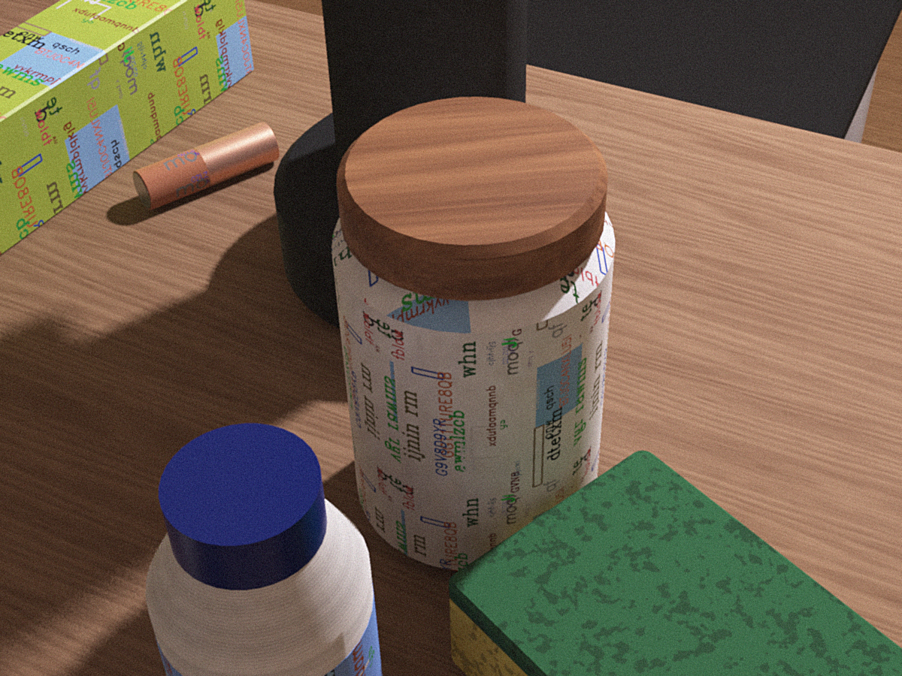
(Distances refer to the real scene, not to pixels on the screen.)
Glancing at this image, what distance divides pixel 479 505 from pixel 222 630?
0.284 ft

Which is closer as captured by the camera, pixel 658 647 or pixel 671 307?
pixel 658 647

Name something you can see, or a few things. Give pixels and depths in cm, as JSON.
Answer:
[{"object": "battery", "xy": [205, 165], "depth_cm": 46.0}, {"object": "jar", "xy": [472, 320], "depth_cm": 28.2}]

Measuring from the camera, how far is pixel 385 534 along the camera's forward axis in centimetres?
34.3

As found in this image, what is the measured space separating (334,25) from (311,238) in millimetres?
63

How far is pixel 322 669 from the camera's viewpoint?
0.848ft

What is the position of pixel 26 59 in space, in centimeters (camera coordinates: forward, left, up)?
(44.9, 14.2, 9.3)

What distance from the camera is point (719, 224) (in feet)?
1.467

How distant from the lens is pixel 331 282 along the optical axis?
0.396 meters

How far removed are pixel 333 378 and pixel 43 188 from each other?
13.0 centimetres

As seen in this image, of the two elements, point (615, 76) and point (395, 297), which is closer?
point (395, 297)

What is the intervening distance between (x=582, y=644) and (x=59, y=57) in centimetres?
27.7

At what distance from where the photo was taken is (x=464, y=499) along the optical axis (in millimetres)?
318

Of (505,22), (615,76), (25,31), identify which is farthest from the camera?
(615,76)

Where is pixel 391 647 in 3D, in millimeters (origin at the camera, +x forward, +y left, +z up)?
(328, 14, -76)

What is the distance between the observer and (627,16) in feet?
4.459

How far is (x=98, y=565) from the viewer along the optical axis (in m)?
0.348

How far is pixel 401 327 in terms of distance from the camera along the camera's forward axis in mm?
286
